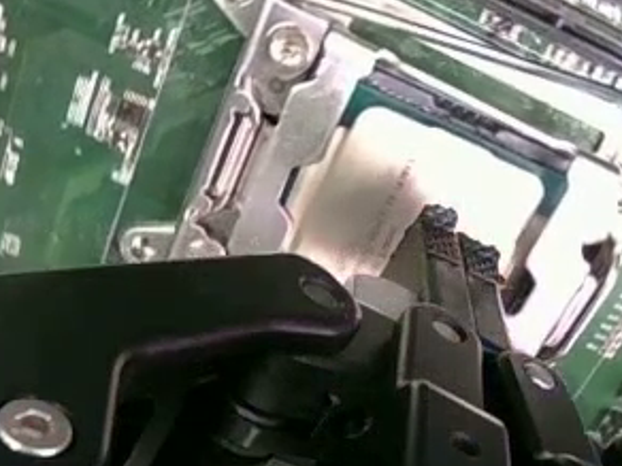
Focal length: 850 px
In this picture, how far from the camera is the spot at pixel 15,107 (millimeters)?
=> About 168 millimetres.
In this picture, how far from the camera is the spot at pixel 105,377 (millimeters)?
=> About 80 millimetres.
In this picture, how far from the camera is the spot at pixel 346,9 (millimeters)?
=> About 153 millimetres.
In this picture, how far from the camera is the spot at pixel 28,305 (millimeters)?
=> About 85 millimetres.
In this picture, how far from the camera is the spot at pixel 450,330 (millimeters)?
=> About 119 millimetres.
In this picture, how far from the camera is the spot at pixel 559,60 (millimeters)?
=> About 154 millimetres.
